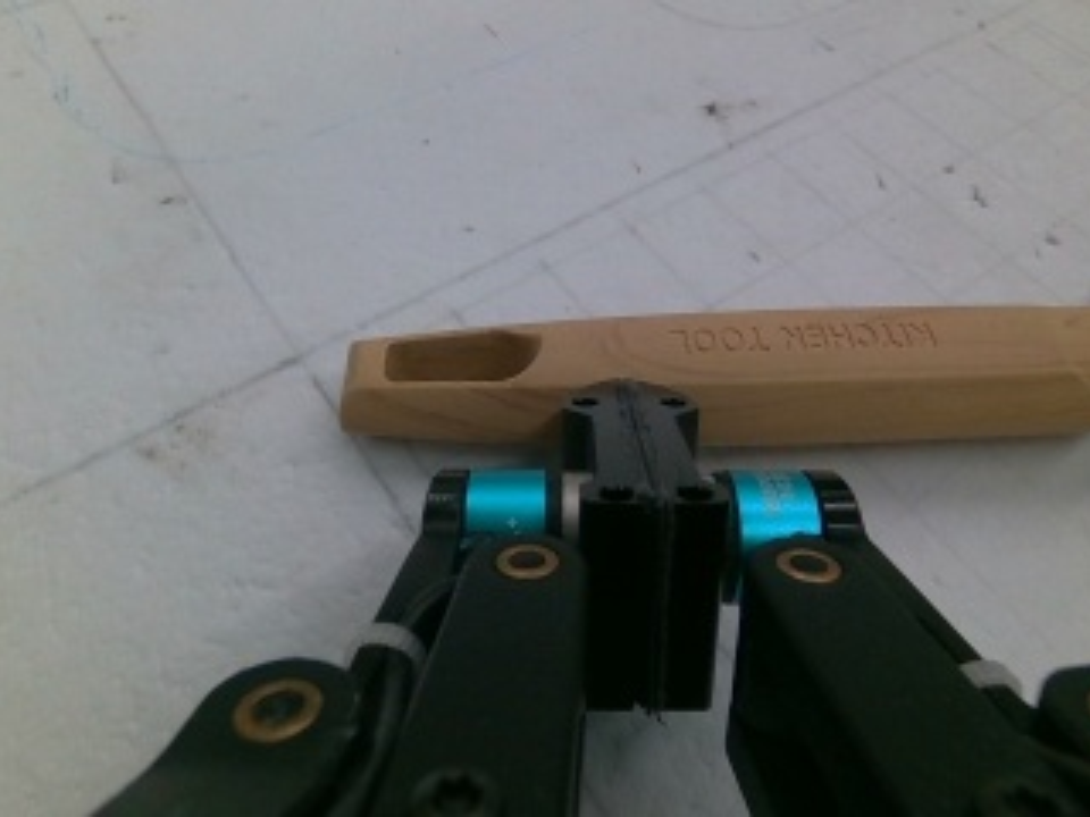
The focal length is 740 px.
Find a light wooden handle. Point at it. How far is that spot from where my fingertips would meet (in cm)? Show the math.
Where the fingertips would meet: pixel (615, 457), depth ≈ 11.4 cm
Light wooden handle: pixel (945, 372), depth ≈ 11.2 cm
Forward = object depth − fingertip depth = 11.2 − 11.4 = -0.2 cm
Right of the fingertips ≈ 5.0 cm
Down from the fingertips ≈ -1.3 cm
Total distance = √(forward² + right² + down²) = √((-0.2)² + 5.0² + (-1.3)²) = 5.2 cm
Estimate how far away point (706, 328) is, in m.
0.105
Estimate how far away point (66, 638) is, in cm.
9.8
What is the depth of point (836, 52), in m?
0.180
